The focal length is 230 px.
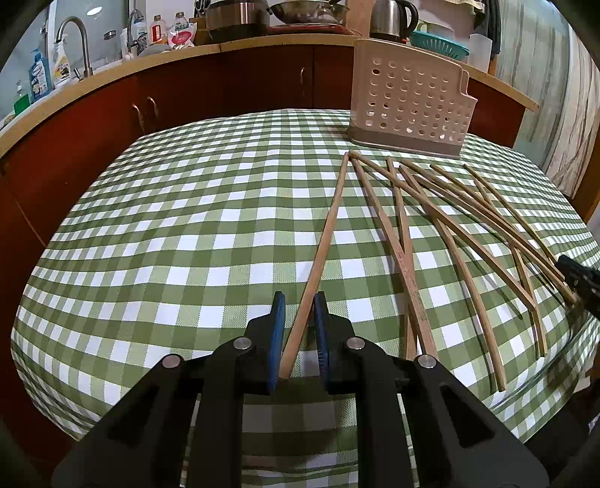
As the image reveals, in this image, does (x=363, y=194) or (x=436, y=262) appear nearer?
(x=436, y=262)

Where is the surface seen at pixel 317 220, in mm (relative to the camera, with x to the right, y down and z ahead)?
(13, -17, 180)

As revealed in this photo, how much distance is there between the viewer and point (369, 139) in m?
0.280

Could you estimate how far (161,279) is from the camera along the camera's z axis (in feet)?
0.449

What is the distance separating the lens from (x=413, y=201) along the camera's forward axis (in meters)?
0.201

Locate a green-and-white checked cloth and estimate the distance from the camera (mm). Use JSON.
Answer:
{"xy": [188, 225], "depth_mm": 174}

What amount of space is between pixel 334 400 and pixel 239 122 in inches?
16.09

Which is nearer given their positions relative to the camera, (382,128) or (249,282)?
(249,282)

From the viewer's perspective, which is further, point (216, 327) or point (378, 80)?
point (378, 80)

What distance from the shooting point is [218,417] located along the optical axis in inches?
1.69

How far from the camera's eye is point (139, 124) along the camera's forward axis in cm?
43.4

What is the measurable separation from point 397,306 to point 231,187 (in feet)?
0.582

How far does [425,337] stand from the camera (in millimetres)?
103

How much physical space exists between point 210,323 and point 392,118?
11.75 inches

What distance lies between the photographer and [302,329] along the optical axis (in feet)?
0.380

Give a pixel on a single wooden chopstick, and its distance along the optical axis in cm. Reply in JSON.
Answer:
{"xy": [330, 233], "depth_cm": 16.9}

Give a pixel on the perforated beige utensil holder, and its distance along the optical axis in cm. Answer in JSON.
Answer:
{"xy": [409, 98], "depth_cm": 22.6}

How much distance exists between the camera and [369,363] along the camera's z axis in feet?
0.212

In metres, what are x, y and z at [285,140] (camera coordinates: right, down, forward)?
(-0.020, -0.138, 0.292)

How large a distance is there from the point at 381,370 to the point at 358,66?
0.305m
